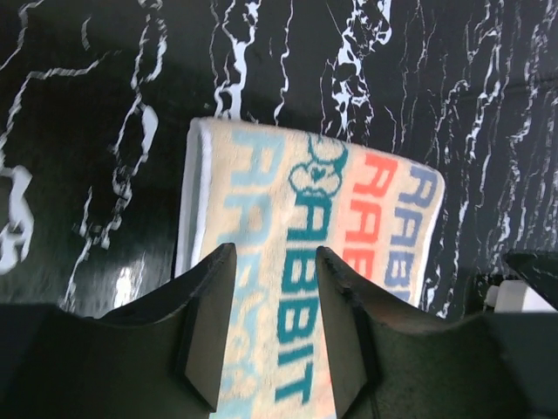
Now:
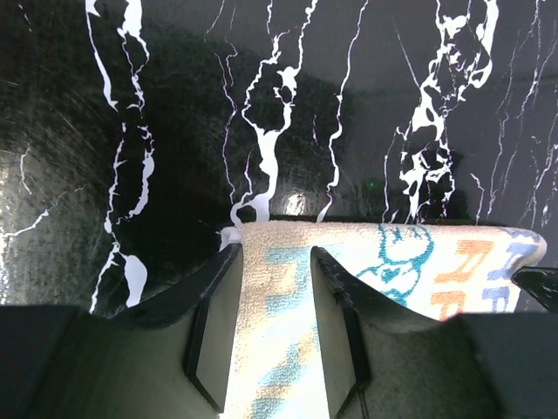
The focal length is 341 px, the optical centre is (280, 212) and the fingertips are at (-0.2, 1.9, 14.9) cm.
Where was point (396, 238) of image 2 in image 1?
[319, 140]
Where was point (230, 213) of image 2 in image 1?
[214, 93]
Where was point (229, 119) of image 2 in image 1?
[214, 28]
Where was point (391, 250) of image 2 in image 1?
[317, 147]
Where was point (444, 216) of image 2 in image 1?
[367, 134]
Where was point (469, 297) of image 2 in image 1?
[384, 211]
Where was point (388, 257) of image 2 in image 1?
[315, 154]
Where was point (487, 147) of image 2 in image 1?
[395, 90]
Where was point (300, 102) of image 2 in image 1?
[260, 27]
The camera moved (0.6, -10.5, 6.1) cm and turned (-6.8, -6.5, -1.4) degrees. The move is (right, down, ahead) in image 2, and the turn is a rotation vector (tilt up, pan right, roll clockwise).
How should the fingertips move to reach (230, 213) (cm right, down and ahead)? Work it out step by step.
In image 1: (214, 93)
Lens distortion: small
With the camera's turn undone = (214, 93) rotated by (6.8, 6.5, 1.4) degrees = (255, 46)
Shift in y = 46 - 213 = -167 px
Pixels from centre = 46 - 212 = -166 px
Depth = (focal length · move down - pixels from centre · move ahead) / shift = (341 · (-10.5) - (-166) · 6.1) / (-167) = (-3580.5 - (-1012.6)) / (-167) = -2567.9 / (-167) = 15.4 cm
Right of the camera = (x - centre x) · depth / focal length = (230 - 280) · 15.4 / 341 = -2.3 cm
Down from the camera = (y - centre y) · depth / focal length = (213 - 212) · 15.4 / 341 = 0.0 cm
Offset = (right, down, depth) - fingertips = (-2.3, 0.0, 15.4) - (-0.2, 1.9, 14.9) = (-2.1, -1.9, 0.5) cm
Between the fingers? no
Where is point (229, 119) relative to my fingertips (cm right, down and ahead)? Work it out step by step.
In image 1: (214, 28)
Lens distortion: small
With the camera's turn undone = (214, 28) rotated by (6.8, 6.5, 1.4) degrees = (255, -26)
Shift in y = -26 - 119 = -145 px
Pixels from centre = -26 - 212 = -238 px
Depth = (focal length · move down - pixels from centre · move ahead) / shift = (341 · (-10.5) - (-238) · 6.1) / (-145) = (-3580.5 - (-1451.8)) / (-145) = -2128.7 / (-145) = 14.7 cm
Right of the camera = (x - centre x) · depth / focal length = (229 - 280) · 14.7 / 341 = -2.2 cm
Down from the camera = (y - centre y) · depth / focal length = (119 - 212) · 14.7 / 341 = -4.0 cm
Offset = (right, down, depth) - fingertips = (-2.2, -4.0, 14.7) - (-0.2, 1.9, 14.9) = (-2.0, -5.9, -0.2) cm
Between the fingers? no
